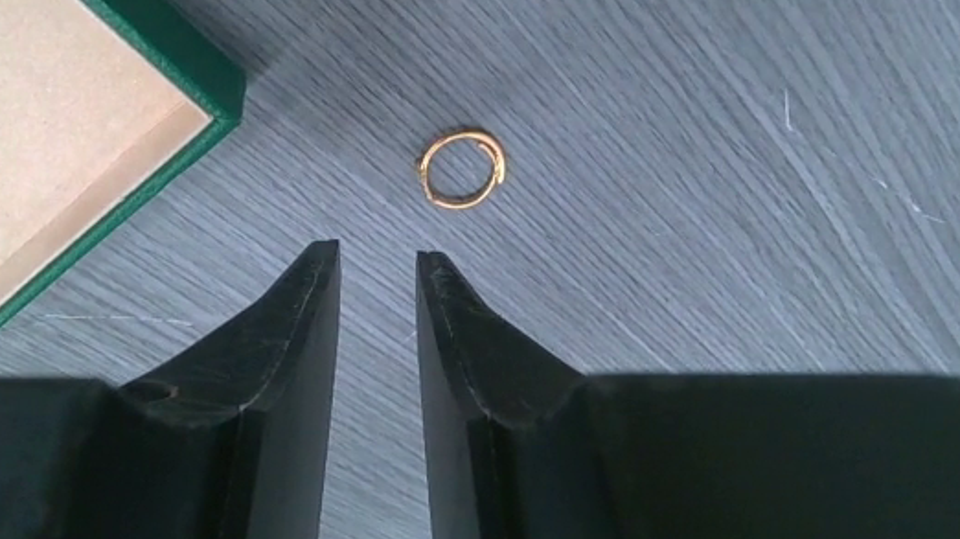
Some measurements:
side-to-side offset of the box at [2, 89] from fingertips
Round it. 8 centimeters left
